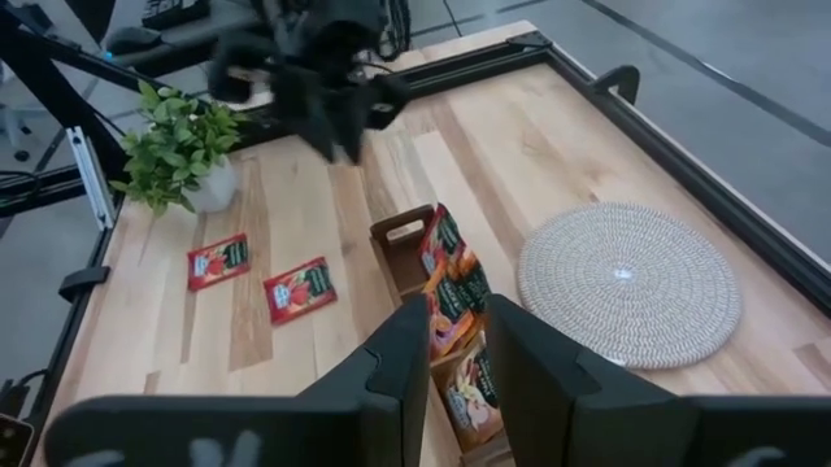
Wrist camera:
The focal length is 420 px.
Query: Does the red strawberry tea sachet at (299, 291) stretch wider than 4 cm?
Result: yes
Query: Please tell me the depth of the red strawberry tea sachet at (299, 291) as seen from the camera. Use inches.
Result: 18.5 in
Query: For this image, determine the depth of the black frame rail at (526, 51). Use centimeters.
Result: 72.0 cm
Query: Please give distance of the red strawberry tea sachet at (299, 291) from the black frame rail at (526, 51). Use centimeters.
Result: 55.4 cm
